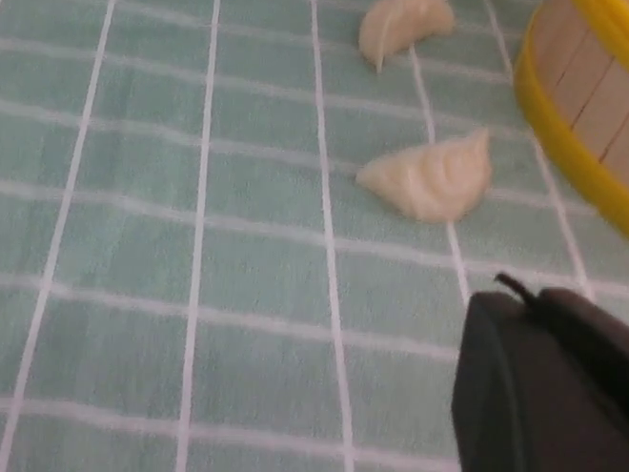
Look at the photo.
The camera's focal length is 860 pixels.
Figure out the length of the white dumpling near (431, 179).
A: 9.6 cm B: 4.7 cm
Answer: B
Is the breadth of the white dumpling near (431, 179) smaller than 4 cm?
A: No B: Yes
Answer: B
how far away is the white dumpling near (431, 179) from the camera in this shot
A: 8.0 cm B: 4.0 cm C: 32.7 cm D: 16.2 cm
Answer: C
